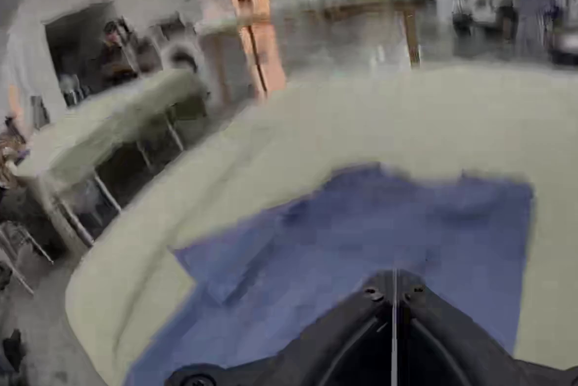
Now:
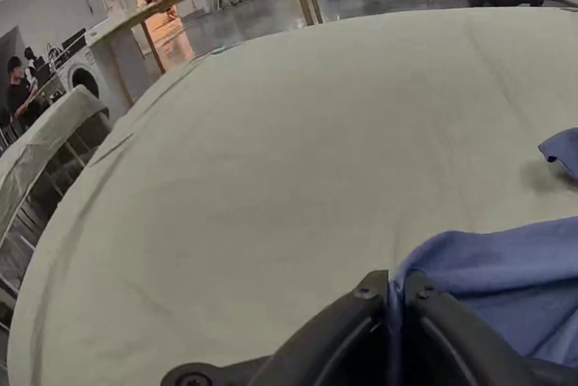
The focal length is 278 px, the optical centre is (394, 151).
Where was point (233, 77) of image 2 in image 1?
[376, 94]
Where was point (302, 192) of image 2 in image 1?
[474, 188]
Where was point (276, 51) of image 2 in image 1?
[411, 80]
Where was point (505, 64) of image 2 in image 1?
out of view
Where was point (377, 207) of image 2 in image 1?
[528, 204]
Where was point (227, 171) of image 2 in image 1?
[404, 166]
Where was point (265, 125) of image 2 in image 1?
[427, 139]
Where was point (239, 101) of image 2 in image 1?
[393, 116]
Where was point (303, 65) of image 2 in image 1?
[442, 98]
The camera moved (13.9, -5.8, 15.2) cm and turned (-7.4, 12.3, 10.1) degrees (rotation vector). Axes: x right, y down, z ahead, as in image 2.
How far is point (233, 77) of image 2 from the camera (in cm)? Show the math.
In image 1: (376, 94)
Lens distortion: too large to triangulate
Depth by eye ≈ 60.1 cm
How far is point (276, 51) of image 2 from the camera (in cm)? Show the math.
In image 1: (411, 80)
Lens distortion: too large to triangulate
Depth by eye ≈ 68.6 cm
